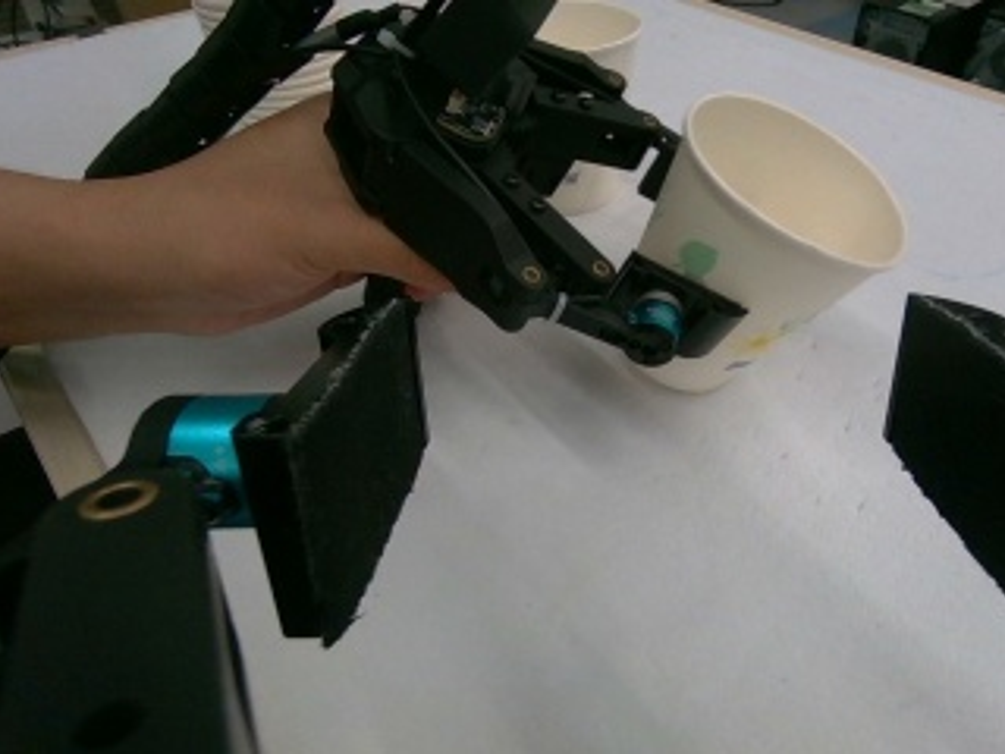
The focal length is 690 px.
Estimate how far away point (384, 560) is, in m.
0.202
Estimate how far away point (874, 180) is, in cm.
22.0
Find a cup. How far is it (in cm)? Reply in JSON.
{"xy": [818, 205], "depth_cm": 23.0}
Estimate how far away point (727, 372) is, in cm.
24.2
